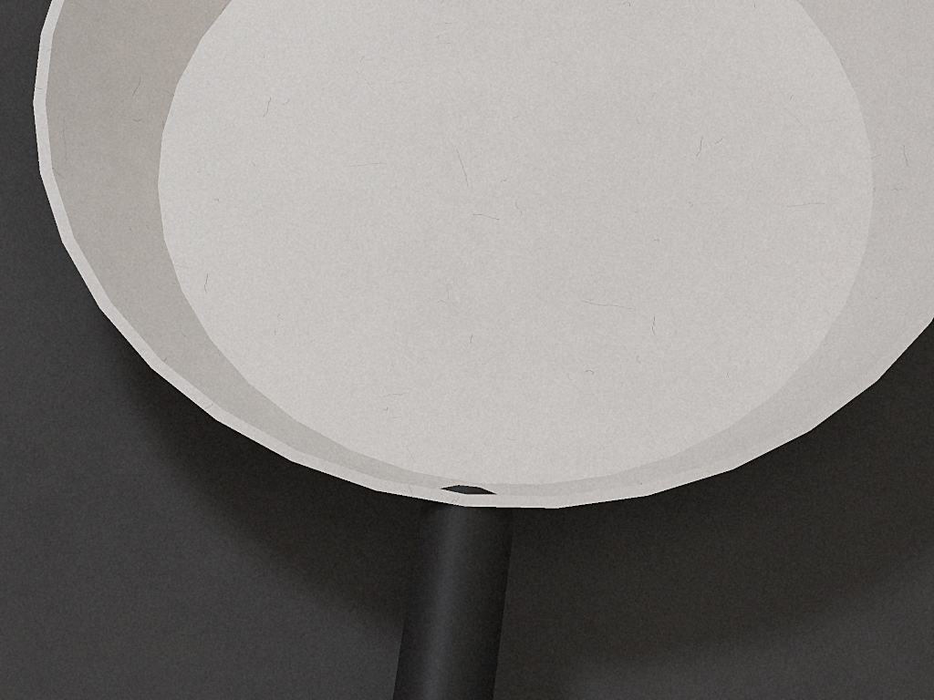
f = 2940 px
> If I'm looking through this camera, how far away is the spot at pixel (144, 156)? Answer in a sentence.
The spot at pixel (144, 156) sits 76.0 centimeters from the camera.
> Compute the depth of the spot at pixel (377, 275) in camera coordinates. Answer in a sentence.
The estimated depth of the spot at pixel (377, 275) from the camera is 74.9 centimeters.
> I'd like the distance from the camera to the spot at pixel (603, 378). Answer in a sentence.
The spot at pixel (603, 378) appears at a camera distance of 73.4 centimeters.
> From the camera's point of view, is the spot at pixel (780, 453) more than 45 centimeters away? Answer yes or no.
yes
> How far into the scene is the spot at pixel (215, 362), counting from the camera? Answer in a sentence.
Looking through the camera, the spot at pixel (215, 362) is about 72.6 centimeters away.
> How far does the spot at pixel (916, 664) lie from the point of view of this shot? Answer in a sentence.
The distance between the lens and the spot at pixel (916, 664) is 70.1 centimeters.
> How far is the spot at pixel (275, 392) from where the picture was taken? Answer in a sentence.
Seen from the camera, the spot at pixel (275, 392) lies at a depth of 73.2 centimeters.
